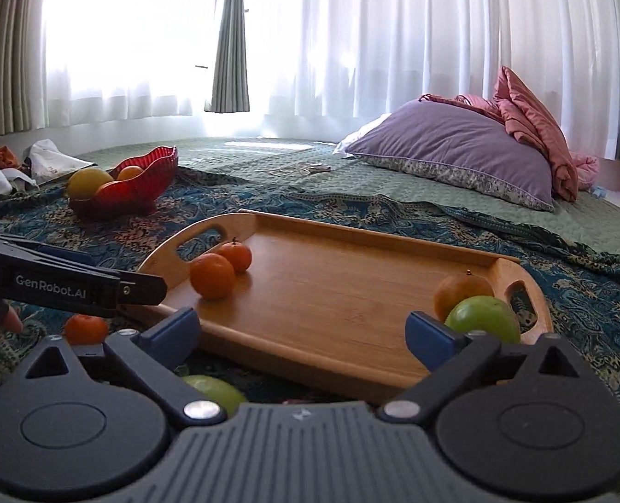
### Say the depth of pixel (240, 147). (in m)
1.39m

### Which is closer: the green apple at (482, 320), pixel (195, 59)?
the green apple at (482, 320)

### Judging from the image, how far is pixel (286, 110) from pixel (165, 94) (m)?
0.66m

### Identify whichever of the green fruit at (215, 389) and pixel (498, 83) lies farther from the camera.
pixel (498, 83)

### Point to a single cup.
not in view

